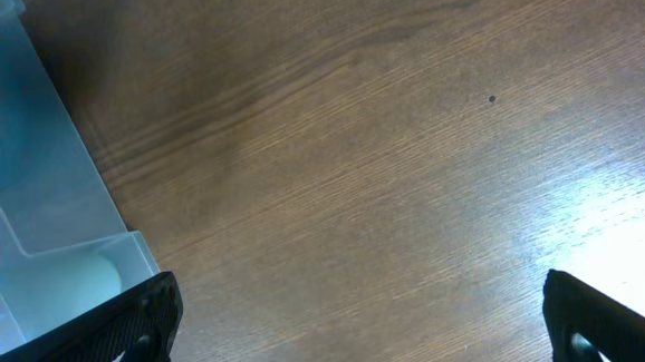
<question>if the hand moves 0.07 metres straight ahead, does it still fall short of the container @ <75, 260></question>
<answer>yes</answer>
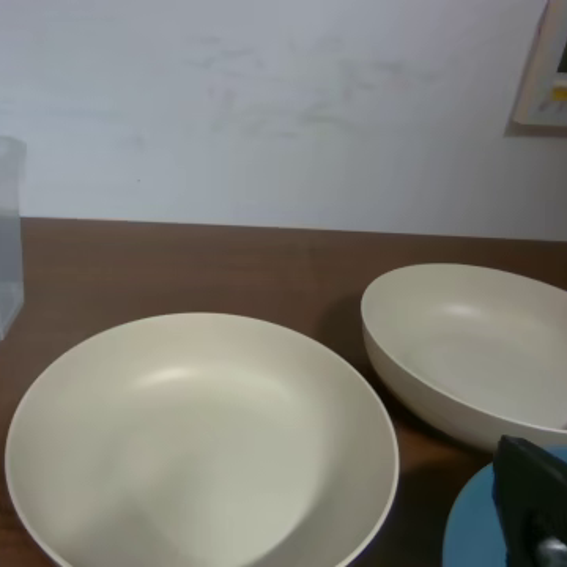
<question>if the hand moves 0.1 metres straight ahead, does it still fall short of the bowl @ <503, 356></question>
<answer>yes</answer>
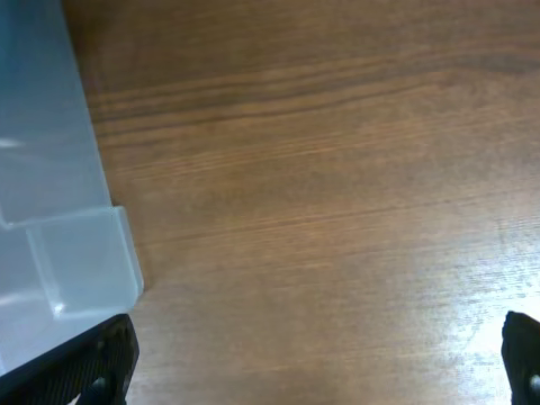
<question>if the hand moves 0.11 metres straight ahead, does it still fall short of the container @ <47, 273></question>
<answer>yes</answer>
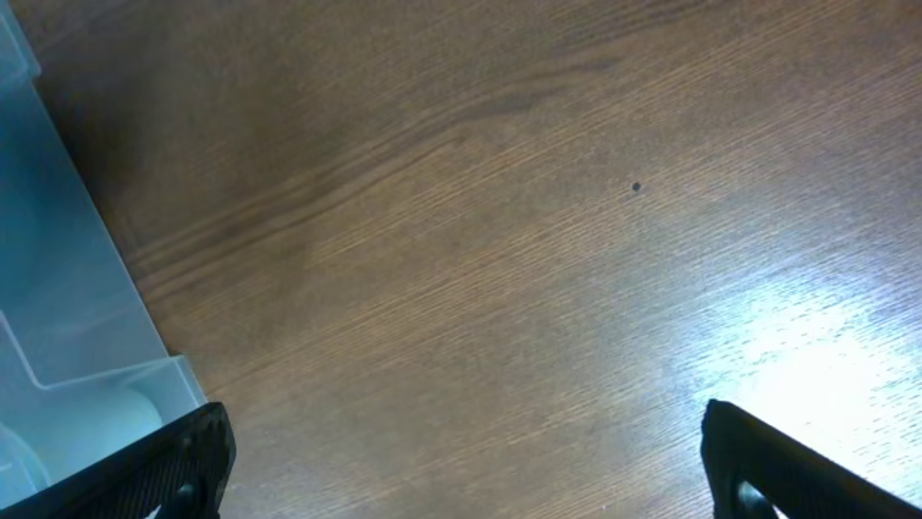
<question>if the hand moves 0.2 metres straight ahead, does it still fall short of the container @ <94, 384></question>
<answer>no</answer>
